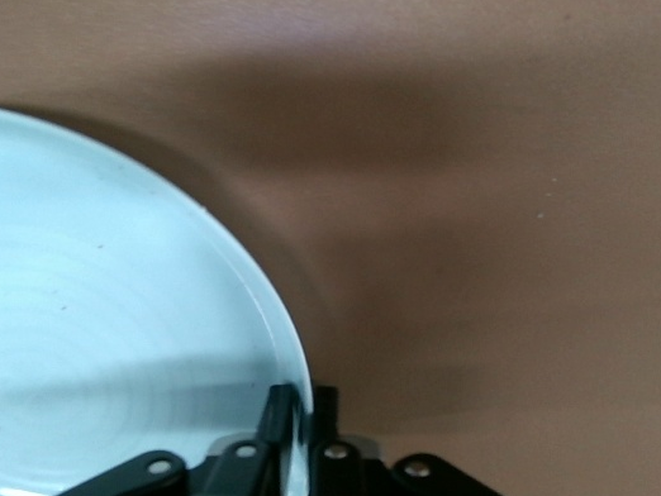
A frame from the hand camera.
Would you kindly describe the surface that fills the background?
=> A plain brown surface
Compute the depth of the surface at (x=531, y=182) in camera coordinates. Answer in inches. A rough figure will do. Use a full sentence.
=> The distance between the lens and the surface at (x=531, y=182) is 5 in.
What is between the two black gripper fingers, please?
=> The rim of the round, pale object
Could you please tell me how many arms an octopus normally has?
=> An octopus normally has eight arms.
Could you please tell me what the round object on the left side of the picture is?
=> A pale blue plate or dish
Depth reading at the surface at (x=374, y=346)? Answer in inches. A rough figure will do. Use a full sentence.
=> The surface at (x=374, y=346) appears at a camera distance of 6 in.
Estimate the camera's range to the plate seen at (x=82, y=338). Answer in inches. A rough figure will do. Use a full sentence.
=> Measured from the camera, the plate seen at (x=82, y=338) is 5 in away.
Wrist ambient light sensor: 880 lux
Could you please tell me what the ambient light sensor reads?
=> 880 lux
